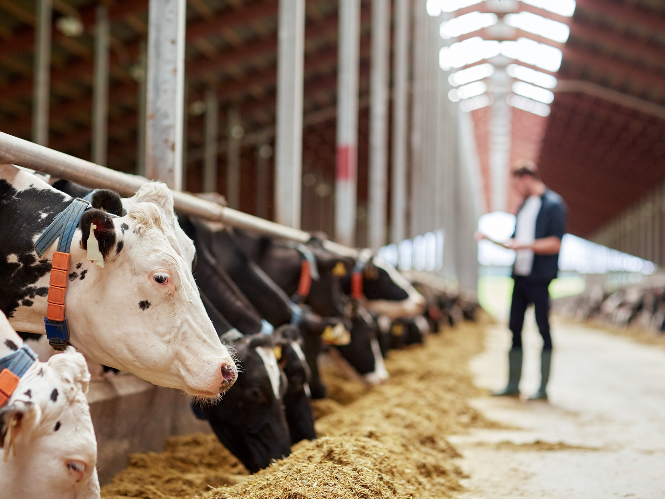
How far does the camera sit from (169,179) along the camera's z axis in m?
3.73

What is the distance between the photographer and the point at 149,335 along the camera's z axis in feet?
6.78

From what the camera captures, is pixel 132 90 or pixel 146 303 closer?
pixel 146 303

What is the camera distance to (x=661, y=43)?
1873 centimetres

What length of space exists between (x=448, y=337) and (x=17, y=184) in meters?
11.5

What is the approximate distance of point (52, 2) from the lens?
506 inches

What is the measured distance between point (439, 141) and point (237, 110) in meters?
5.84

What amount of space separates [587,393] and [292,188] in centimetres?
319

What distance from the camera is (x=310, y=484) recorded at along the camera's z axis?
2.25 metres

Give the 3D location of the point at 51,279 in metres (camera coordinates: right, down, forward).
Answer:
(-0.79, 0.08, 2.00)

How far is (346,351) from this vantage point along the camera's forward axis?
233 inches

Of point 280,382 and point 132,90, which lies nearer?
point 280,382

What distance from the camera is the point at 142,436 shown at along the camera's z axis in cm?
315

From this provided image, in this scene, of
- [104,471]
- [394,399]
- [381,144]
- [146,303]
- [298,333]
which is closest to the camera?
[146,303]

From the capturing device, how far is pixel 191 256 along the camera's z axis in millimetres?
2401

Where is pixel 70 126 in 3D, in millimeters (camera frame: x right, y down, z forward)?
(-6821, -3211, 18638)

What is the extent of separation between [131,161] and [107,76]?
5054mm

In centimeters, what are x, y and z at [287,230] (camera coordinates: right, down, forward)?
(-33, -14, 524)

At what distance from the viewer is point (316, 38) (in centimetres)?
1740

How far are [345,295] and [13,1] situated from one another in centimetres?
904

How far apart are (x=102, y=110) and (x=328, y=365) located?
27.8 feet

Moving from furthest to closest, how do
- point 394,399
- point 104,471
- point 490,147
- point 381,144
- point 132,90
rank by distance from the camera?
1. point 490,147
2. point 132,90
3. point 381,144
4. point 394,399
5. point 104,471

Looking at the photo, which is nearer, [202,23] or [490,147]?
[202,23]
